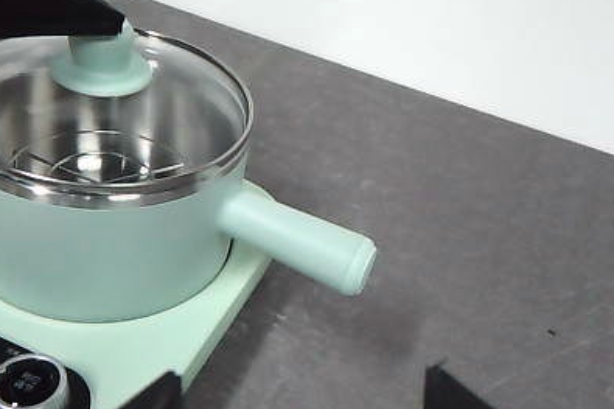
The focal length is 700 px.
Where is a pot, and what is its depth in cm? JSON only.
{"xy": [100, 207], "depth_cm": 31.9}
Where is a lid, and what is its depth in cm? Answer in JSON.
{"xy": [48, 142], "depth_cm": 39.8}
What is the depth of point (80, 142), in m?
0.401
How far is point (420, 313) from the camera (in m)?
0.497
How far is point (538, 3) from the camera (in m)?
0.675
